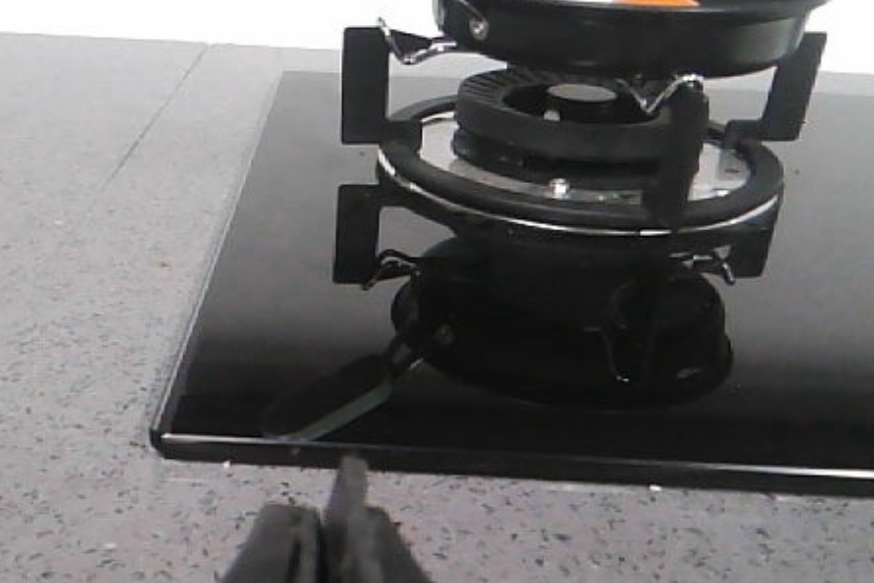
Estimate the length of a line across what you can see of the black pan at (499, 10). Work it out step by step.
Actual size ≈ 13.4 cm
Edges: (437, 5), (806, 19)
Size in the image = √((806 - 437)² + (19 - 5)²) = 369 px
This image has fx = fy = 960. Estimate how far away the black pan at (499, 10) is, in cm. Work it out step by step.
Distance from the camera = focal length × actual size / size in the image = 960 × 13.4 / 369 = 34.9 cm
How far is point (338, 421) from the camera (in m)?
0.257
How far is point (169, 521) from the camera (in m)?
0.223
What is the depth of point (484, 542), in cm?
22.0
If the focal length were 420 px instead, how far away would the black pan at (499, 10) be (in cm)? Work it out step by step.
Distance from the camera = focal length × actual size / size in the image = 420 × 13.4 / 369 = 15.3 cm
